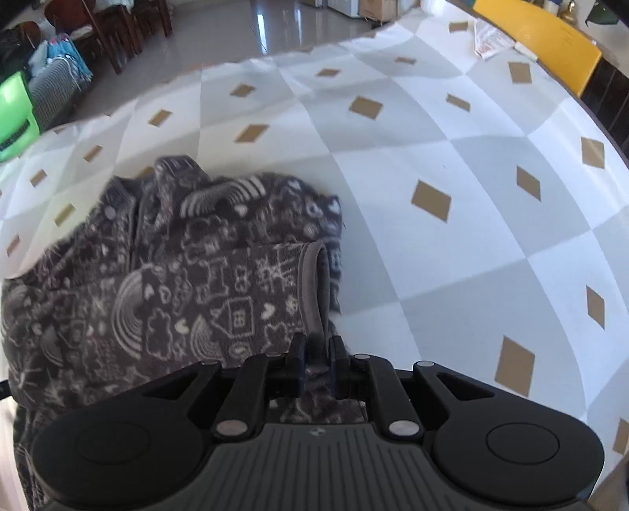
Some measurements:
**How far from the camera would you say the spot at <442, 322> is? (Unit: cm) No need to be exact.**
22

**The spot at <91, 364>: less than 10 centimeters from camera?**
Nope.

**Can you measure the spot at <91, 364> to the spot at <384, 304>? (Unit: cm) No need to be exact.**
26

